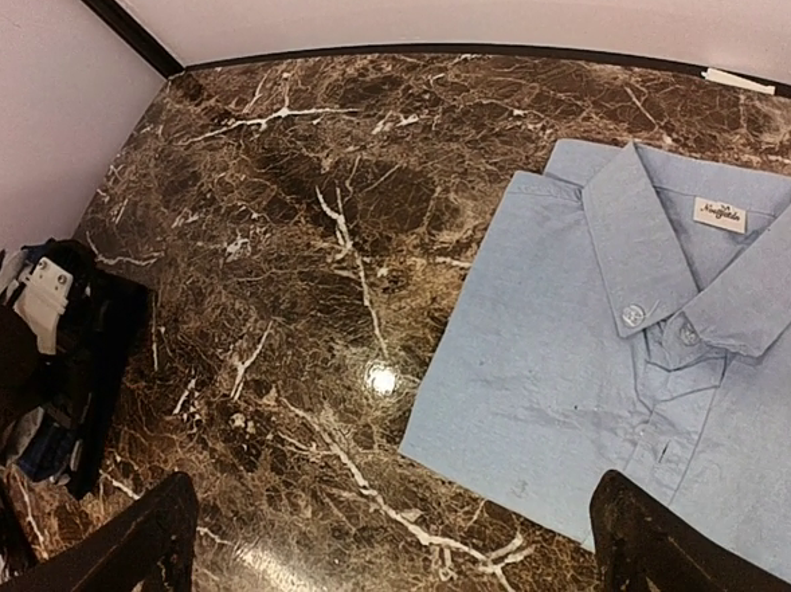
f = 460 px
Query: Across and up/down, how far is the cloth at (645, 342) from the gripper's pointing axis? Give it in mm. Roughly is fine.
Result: right 134mm and down 42mm
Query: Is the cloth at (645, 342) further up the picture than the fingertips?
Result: yes
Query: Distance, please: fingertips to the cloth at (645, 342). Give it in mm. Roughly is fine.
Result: 184mm
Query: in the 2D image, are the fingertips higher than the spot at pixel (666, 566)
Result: yes
